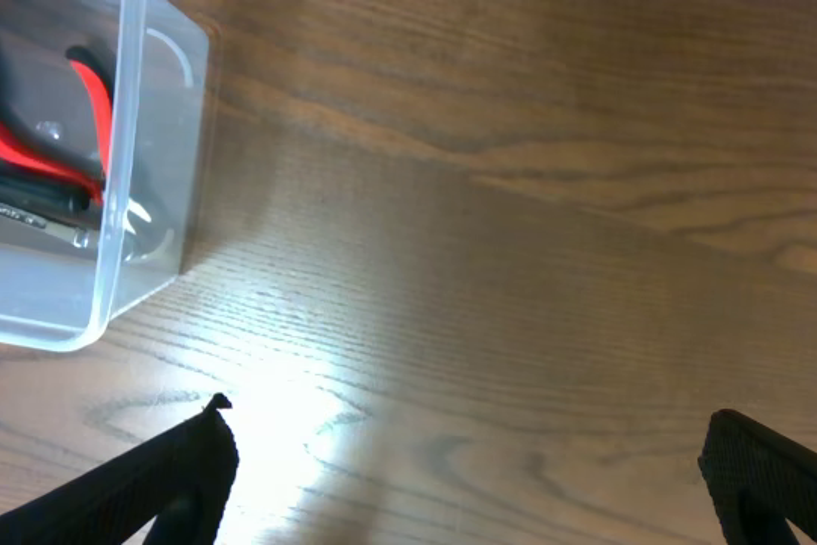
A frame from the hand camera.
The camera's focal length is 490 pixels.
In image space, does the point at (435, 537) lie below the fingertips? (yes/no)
Yes.

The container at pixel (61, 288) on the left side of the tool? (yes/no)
Yes.

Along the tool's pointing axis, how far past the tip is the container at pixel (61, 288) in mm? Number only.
212

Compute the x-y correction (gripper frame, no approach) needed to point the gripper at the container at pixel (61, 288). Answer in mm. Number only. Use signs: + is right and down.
-266, 72

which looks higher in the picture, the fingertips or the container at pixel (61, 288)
The container at pixel (61, 288).

